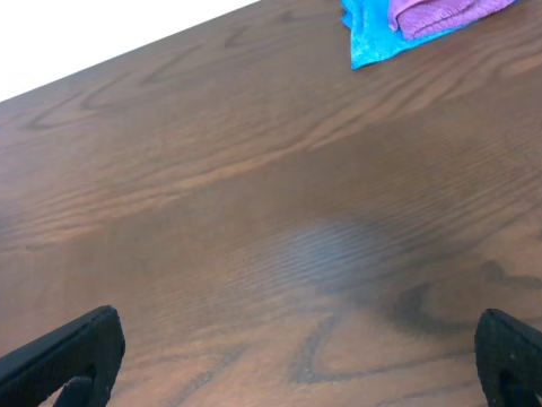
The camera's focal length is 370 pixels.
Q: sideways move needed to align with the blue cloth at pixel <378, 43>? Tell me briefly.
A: Around 102 mm to the right.
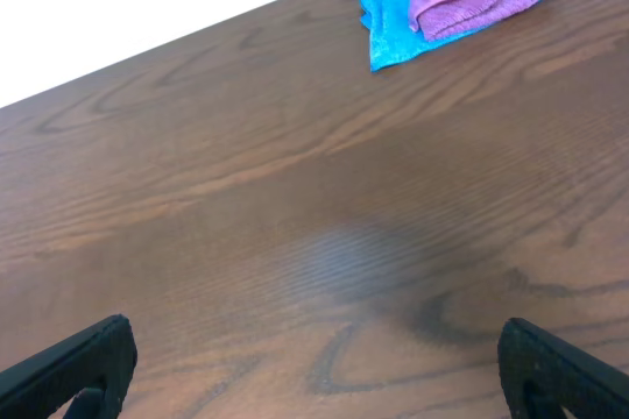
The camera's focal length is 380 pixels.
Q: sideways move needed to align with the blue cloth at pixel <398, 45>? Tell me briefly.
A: Around 102 mm to the right.
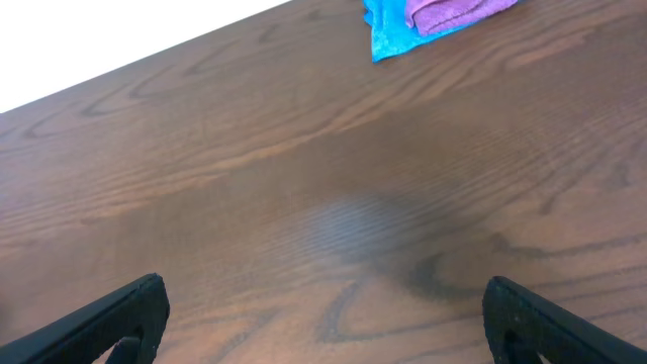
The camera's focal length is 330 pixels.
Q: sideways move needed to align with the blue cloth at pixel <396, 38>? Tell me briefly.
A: Around 102 mm to the right.
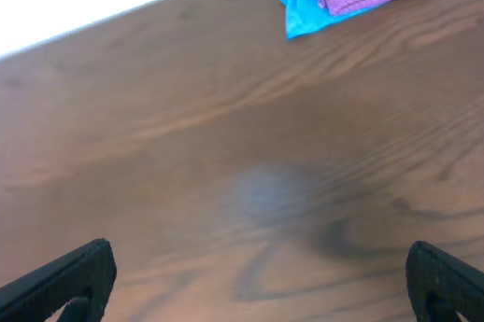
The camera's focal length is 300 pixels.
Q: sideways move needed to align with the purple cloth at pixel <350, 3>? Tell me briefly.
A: Around 133 mm to the right.
